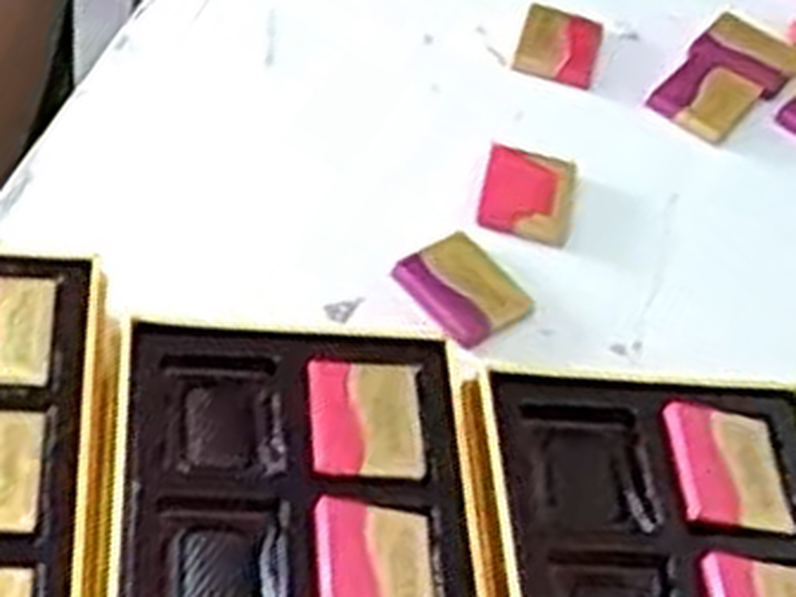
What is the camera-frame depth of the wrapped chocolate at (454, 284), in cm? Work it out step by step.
Edge pixels: (421, 248), (504, 332)
Physical size parallel to the image plane ~ 3.9 cm
Size in pixels = sqrt((504 - 421)**2 + (332 - 248)**2) = 118 px
Focal length ~ 1630 px
Distance from the camera = focal length * physical size / size in pixels = 1630 * 3.9 / 118 = 53.9 cm
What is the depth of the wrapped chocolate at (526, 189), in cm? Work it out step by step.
Edge pixels: (479, 186), (573, 209)
Physical size parallel to the image plane ~ 3.4 cm
Size in pixels = sqrt((573 - 479)**2 + (209 - 186)**2) = 97 px
Distance from the camera = focal length * physical size / size in pixels = 1630 * 3.4 / 97 = 57.1 cm
